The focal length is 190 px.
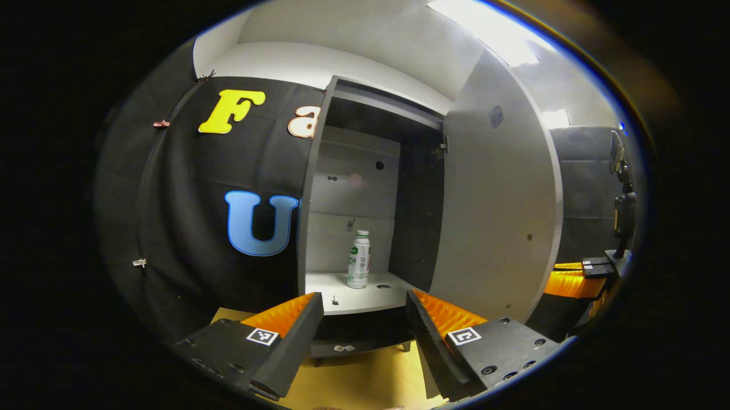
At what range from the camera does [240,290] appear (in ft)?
2.032

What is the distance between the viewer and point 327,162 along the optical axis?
0.632 m

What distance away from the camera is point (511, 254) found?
0.259 metres

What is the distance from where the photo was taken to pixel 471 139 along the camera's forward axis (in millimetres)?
373

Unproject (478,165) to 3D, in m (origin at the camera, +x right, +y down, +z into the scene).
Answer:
(0.270, -0.111, 0.358)

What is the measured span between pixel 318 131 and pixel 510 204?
422 mm

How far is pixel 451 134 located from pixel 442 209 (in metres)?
0.246

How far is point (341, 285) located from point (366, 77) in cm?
153.4

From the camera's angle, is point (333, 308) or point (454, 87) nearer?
point (333, 308)

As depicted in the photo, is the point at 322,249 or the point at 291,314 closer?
the point at 291,314

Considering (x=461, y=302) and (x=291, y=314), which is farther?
(x=461, y=302)

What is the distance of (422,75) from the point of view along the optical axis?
123.1cm

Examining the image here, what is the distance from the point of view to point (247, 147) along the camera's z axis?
0.654 m

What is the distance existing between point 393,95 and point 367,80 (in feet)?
3.339

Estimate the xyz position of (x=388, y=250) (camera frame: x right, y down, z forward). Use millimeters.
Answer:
(100, 195, 711)

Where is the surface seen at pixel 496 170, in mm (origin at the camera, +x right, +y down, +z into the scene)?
(287, -91, 310)

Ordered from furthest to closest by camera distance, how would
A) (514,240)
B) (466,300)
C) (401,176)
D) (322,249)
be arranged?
(401,176) > (322,249) > (466,300) > (514,240)

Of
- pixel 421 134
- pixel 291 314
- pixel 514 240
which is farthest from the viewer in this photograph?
pixel 421 134

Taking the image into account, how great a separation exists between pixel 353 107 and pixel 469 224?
45.1 cm

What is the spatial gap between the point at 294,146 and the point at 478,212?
78.6 cm

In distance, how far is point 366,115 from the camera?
47.2 centimetres

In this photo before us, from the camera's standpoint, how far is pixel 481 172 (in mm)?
351

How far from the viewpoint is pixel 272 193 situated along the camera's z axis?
715 mm
